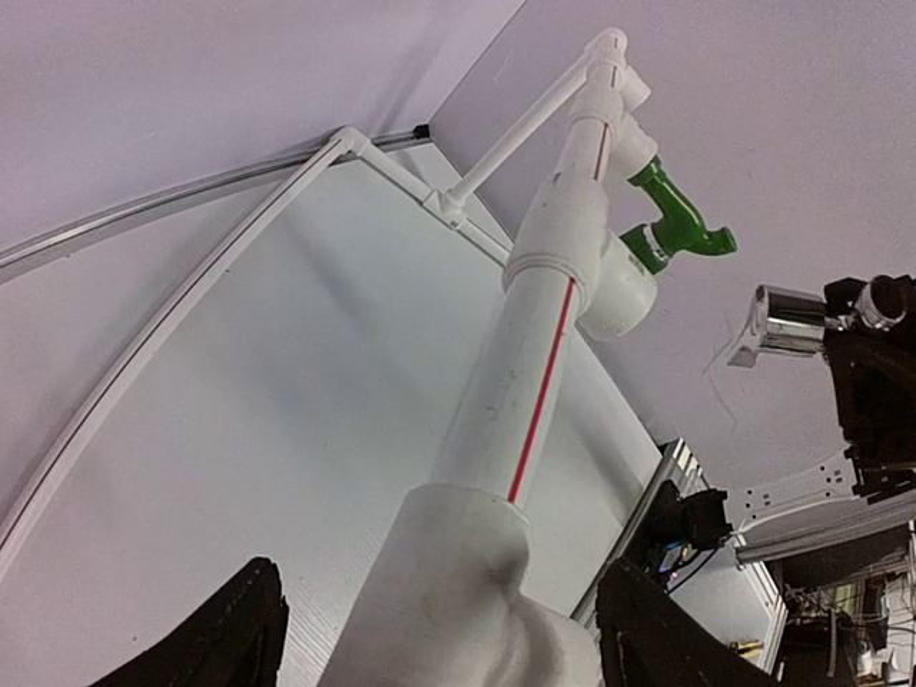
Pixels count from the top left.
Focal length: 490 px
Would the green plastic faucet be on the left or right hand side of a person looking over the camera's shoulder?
right
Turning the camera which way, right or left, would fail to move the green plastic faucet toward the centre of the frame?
left
